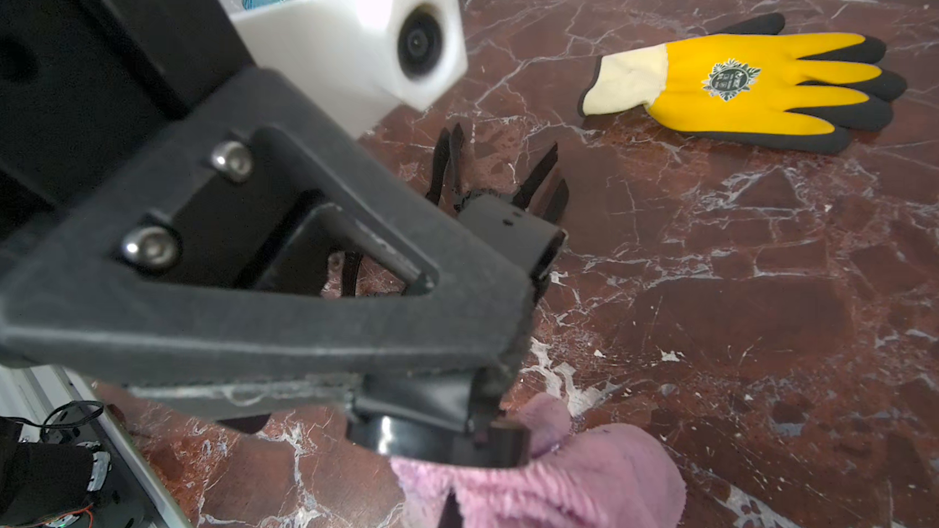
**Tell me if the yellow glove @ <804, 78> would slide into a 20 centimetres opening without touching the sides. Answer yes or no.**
yes

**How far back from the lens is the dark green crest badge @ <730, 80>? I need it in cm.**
33.2 centimetres

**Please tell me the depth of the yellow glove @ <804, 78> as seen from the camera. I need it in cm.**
31.4 centimetres

